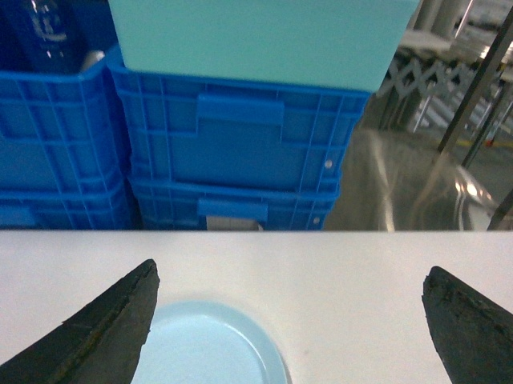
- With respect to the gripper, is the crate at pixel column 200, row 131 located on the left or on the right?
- left
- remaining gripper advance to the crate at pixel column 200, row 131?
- around 325 mm
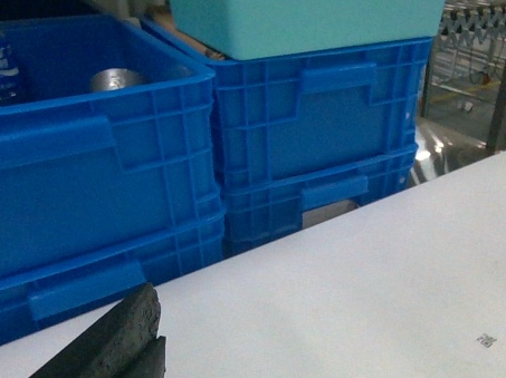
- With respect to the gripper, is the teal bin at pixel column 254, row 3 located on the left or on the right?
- left
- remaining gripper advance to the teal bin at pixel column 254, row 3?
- around 419 mm
